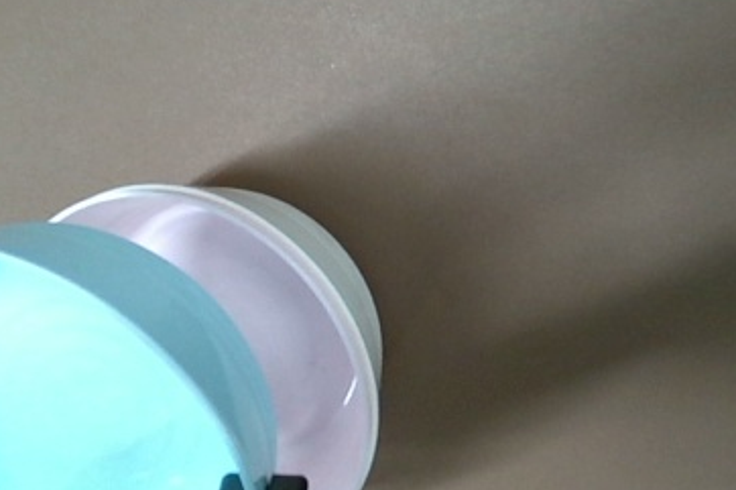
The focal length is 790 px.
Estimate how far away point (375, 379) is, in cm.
24.0
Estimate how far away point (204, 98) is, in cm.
25.4
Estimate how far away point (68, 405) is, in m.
0.19
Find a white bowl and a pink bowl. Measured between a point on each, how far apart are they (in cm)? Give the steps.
White bowl: pixel (346, 265), depth ≈ 24.6 cm
Pink bowl: pixel (303, 356), depth ≈ 25.5 cm
Gap in the image plane ≈ 3.3 cm
Depth gap = 25.5 − 24.6 = 0.9 cm
Straight-line distance = √(gap in the image plane² + depth gap²) = √(3.3² + 0.9²) = 3.4 cm
